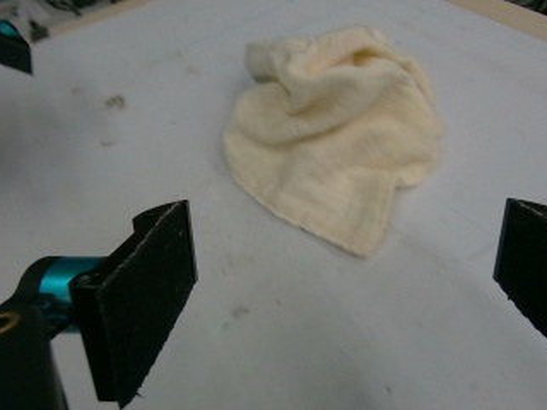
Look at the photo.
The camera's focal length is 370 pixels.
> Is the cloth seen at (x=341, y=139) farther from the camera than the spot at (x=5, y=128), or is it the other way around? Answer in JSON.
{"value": "spot at (x=5, y=128)"}
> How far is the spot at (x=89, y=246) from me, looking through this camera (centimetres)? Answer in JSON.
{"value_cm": 24.5}
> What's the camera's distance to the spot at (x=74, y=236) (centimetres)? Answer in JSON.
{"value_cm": 25.2}
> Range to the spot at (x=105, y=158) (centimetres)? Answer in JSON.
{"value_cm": 29.6}
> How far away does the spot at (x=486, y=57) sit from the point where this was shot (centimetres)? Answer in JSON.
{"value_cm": 30.8}
